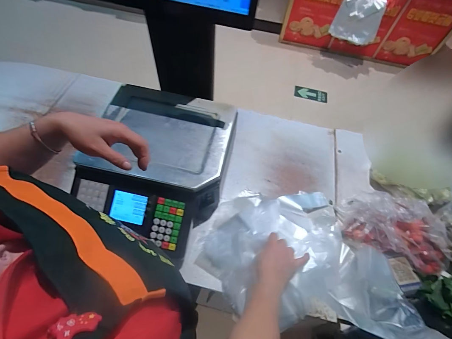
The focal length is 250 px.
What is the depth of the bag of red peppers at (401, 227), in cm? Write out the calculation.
Edges: (340, 204), (450, 256)
Real size ≈ 32.9 cm
Size in the image = √((450 − 340)² + (256 − 204)²) = 122 px
Depth = focal length × real size ÷ size in the image = 250 × 32.9 ÷ 122 = 67.4 cm
